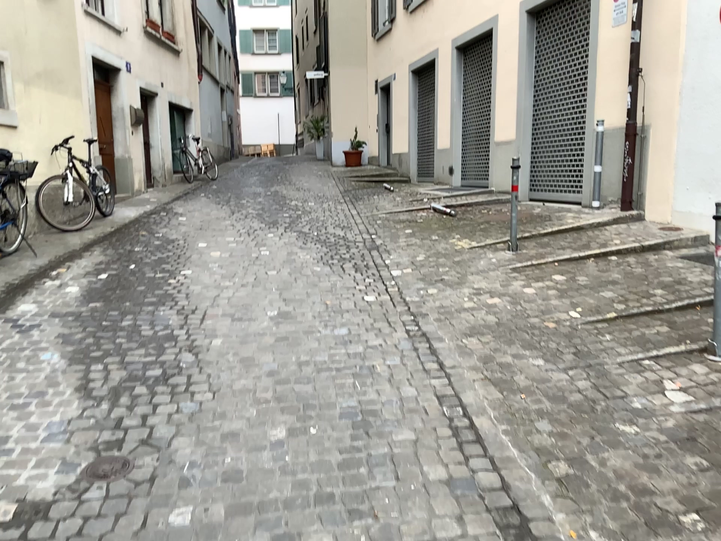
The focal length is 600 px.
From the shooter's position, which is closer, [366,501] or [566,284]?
[366,501]

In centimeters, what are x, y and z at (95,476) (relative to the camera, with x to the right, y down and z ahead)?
(-99, 79, 230)

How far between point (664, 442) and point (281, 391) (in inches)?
67.9

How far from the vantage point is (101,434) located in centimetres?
259

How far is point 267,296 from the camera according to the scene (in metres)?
4.52

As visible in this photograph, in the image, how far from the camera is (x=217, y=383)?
306 centimetres

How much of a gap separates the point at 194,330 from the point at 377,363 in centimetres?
125

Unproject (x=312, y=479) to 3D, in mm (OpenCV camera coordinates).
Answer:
(-159, 789, 2270)

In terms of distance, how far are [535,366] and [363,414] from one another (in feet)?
3.50

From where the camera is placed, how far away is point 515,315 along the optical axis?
13.1 feet

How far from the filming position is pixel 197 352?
3441 mm

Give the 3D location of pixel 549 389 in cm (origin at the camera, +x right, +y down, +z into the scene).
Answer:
(97, 59, 298)

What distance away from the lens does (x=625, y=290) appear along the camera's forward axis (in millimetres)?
4438

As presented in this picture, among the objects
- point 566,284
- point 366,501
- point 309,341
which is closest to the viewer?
point 366,501

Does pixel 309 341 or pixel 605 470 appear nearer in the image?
pixel 605 470

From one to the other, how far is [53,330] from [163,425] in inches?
63.5

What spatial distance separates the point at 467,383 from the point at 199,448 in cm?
136

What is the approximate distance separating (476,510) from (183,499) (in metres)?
1.05

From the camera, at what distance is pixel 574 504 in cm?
213

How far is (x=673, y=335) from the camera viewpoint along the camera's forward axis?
11.9 ft

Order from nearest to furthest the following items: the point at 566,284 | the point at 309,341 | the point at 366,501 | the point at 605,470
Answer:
the point at 366,501
the point at 605,470
the point at 309,341
the point at 566,284

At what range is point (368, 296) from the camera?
4504 mm

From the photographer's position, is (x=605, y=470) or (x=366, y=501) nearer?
(x=366, y=501)
